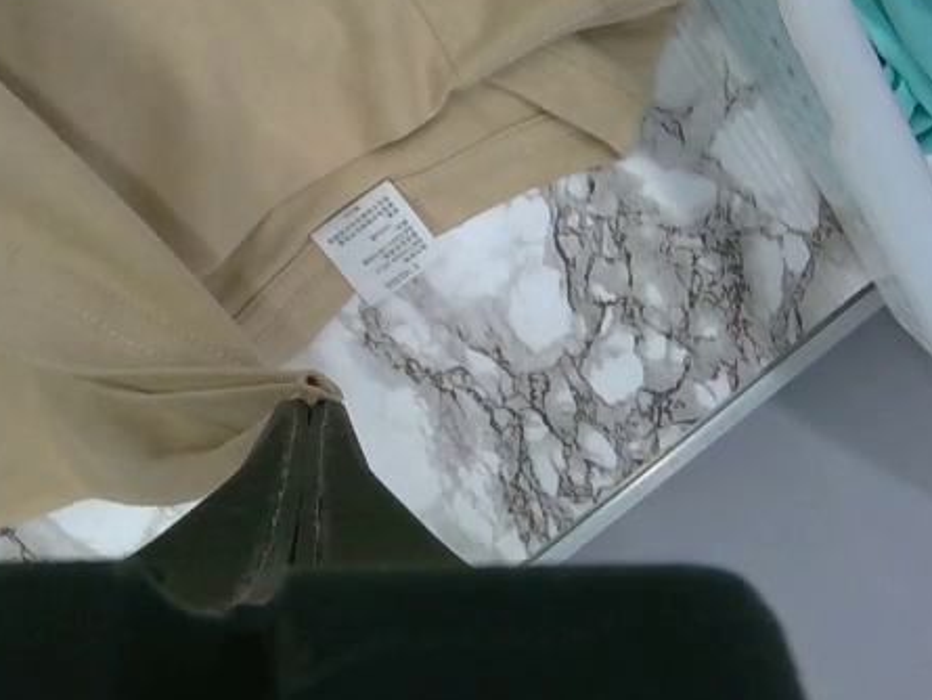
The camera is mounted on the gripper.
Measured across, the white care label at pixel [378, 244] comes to 1.2 inches.
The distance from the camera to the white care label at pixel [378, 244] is 10.4 inches.
